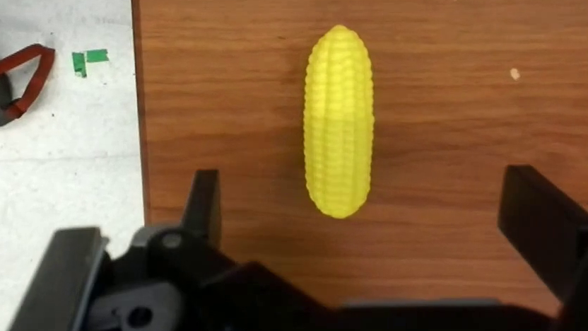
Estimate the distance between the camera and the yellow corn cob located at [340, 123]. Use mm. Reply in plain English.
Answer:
The image puts the yellow corn cob located at [340, 123] at a depth of 227 millimetres.
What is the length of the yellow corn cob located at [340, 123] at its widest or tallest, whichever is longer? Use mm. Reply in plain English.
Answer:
The maximum extent of the yellow corn cob located at [340, 123] is roughly 89 millimetres.
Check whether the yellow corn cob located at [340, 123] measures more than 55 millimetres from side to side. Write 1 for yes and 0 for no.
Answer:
0
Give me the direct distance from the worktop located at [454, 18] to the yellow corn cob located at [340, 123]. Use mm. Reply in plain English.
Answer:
In the real scene, the worktop located at [454, 18] and the yellow corn cob located at [340, 123] are separated by 87 millimetres, point to point.
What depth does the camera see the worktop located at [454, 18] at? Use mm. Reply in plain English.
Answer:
From the lens, the worktop located at [454, 18] is about 259 millimetres away.
